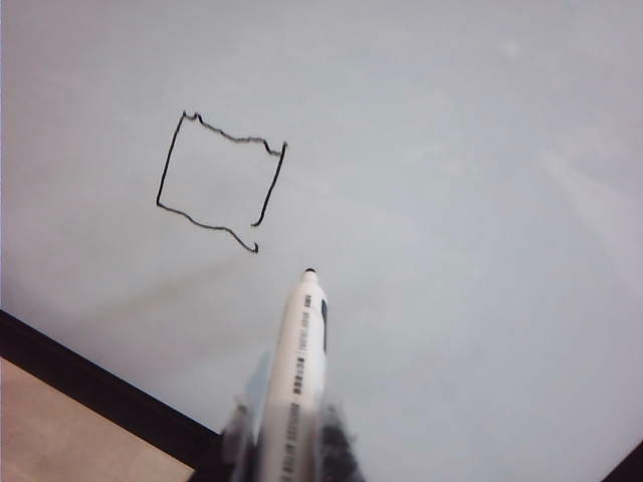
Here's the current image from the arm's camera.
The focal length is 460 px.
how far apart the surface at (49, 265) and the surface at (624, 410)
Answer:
The distance separating the surface at (49, 265) and the surface at (624, 410) is roughly 43.6 cm.
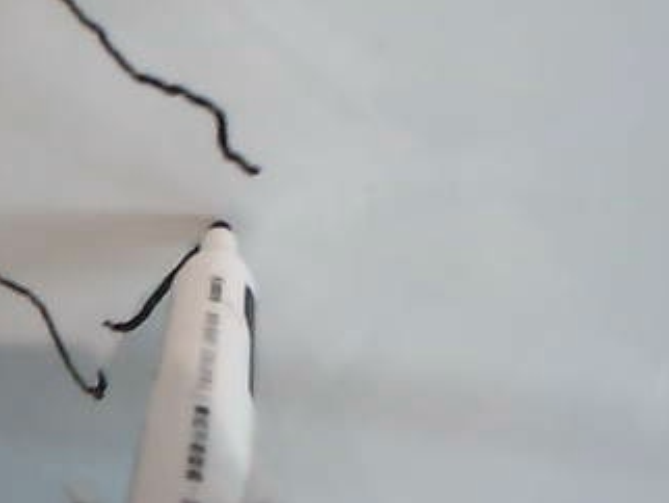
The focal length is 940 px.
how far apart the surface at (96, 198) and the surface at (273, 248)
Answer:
The distance separating the surface at (96, 198) and the surface at (273, 248) is roughly 4.2 cm.
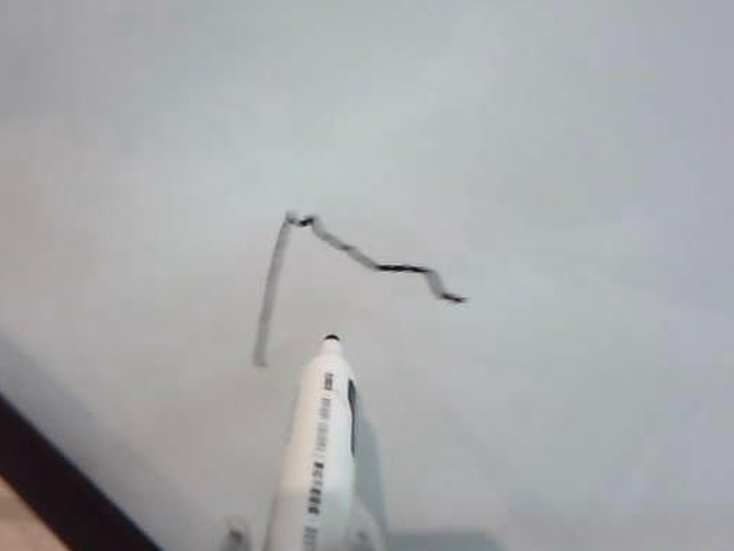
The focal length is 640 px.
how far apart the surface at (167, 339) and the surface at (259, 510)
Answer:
The distance separating the surface at (167, 339) and the surface at (259, 510) is roughly 9.1 cm.
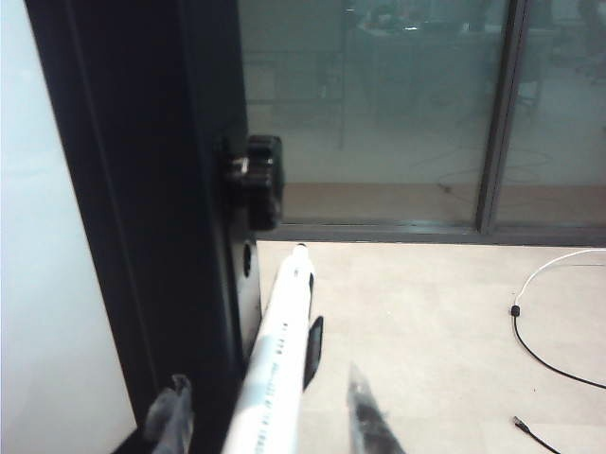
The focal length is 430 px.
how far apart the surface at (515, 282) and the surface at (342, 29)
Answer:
The distance separating the surface at (515, 282) and the surface at (342, 29) is roughly 114.9 cm.
